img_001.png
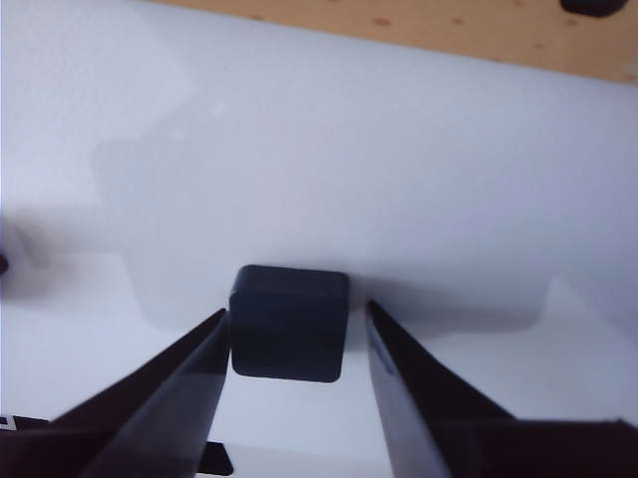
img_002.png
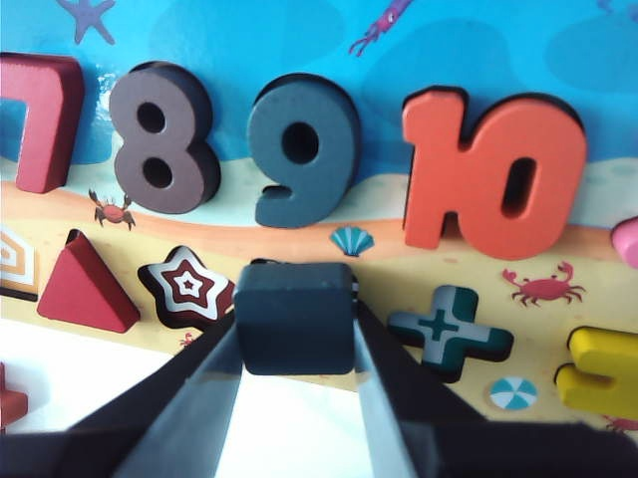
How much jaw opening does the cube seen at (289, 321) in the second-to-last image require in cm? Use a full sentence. The estimated width of the cube seen at (289, 321) in the second-to-last image is 3.0 cm.
